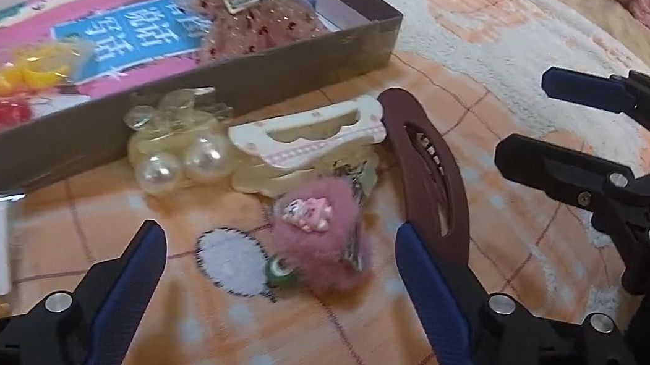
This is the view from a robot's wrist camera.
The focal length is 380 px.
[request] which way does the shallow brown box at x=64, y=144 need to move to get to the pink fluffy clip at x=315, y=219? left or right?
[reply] right
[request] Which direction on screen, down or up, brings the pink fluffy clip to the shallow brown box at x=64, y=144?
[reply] up
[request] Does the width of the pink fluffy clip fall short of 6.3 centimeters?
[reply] yes
